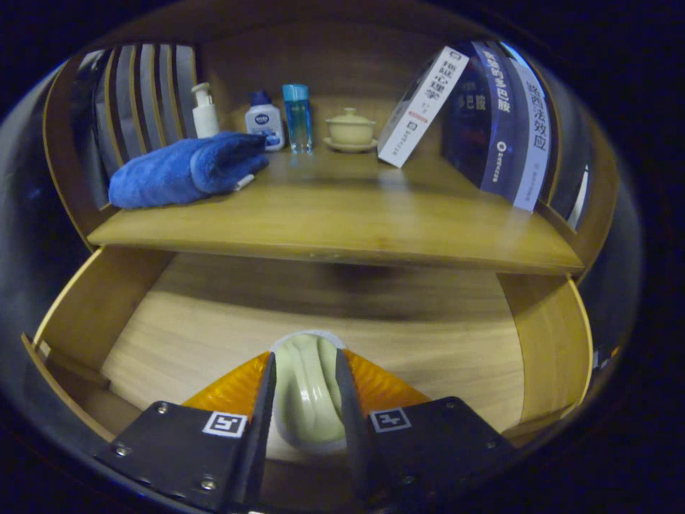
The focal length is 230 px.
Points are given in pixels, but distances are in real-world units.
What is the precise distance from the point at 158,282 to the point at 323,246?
0.850ft

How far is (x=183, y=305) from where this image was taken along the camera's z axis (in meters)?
0.222

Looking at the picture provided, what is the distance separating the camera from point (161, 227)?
0.161 meters

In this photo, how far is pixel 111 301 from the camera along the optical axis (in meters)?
0.167

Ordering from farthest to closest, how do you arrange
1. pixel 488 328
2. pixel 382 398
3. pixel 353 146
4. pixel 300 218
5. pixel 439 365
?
pixel 353 146 > pixel 488 328 > pixel 439 365 > pixel 300 218 > pixel 382 398

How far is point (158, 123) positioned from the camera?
214mm

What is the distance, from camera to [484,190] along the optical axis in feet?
0.778

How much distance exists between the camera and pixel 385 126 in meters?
0.357

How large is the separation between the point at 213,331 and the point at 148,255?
15.8 cm

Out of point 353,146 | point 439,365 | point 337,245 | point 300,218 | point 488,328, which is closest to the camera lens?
point 337,245

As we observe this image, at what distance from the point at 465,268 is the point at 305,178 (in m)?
0.183

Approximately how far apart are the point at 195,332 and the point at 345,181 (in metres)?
0.240

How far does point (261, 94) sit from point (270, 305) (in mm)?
367

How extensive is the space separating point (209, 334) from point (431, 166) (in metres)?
0.371

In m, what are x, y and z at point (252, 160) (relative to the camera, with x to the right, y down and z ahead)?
(-0.101, -0.132, 0.239)

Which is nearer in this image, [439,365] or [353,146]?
[439,365]

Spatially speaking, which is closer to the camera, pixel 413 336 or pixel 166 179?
pixel 166 179

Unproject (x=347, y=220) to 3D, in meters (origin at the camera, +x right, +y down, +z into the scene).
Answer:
(0.004, -0.030, 0.167)

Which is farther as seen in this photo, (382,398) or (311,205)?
(311,205)

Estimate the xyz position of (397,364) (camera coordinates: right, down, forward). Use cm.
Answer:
(5.5, 11.1, 19.0)

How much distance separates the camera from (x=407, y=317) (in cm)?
22.7

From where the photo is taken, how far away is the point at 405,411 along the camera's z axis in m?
0.064

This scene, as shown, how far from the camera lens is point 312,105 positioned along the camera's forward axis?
0.335 meters
